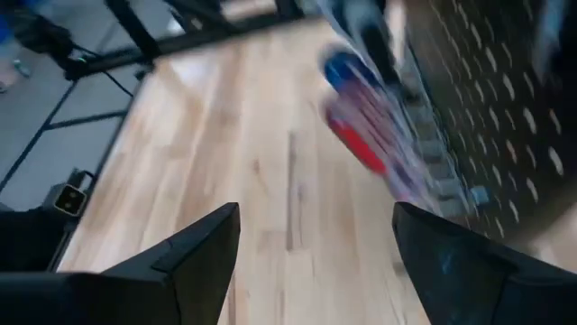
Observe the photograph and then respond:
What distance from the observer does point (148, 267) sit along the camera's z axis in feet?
0.193

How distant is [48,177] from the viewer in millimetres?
2007

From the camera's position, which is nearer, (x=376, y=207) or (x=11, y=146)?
(x=376, y=207)

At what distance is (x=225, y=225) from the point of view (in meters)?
0.087

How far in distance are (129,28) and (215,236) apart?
774 mm

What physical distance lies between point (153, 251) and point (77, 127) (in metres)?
2.748

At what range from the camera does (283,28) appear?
2.140ft

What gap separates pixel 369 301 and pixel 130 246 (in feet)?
1.143

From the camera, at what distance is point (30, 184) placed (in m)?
2.026

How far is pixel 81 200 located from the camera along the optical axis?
1.619 ft

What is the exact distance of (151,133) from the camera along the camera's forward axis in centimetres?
57.1

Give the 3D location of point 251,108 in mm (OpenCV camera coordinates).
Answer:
(-68, -101, 530)

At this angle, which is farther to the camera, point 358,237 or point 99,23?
point 99,23

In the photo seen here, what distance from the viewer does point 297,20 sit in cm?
65.0

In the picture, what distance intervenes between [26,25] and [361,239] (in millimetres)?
885

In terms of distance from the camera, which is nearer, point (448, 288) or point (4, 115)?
point (448, 288)

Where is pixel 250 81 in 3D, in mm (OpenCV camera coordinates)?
(-78, -164, 576)
